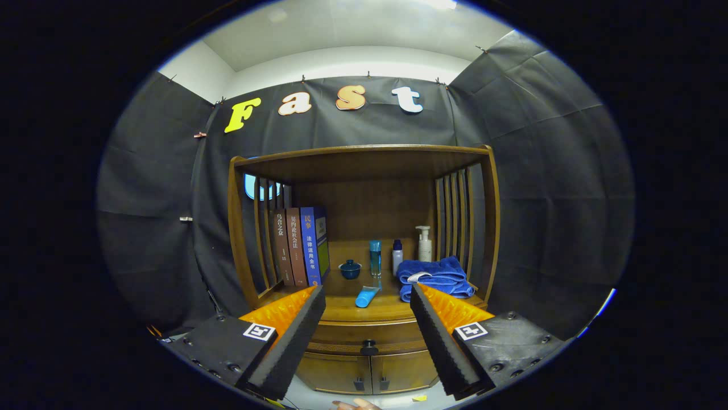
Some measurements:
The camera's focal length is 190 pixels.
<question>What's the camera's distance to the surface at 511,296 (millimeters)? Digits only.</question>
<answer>670</answer>
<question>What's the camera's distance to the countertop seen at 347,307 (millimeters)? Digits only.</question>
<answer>373</answer>
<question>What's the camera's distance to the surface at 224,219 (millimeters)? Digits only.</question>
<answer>913</answer>
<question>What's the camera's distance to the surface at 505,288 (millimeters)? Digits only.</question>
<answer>723</answer>
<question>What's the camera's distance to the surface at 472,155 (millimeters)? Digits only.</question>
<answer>330</answer>
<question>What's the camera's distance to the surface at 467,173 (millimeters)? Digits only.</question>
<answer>420</answer>
